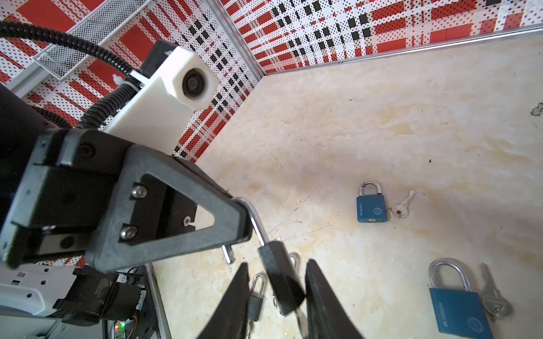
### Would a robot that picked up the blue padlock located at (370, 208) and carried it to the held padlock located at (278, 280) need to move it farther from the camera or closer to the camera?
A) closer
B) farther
A) closer

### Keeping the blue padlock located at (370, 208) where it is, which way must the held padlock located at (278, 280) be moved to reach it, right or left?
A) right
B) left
A) right

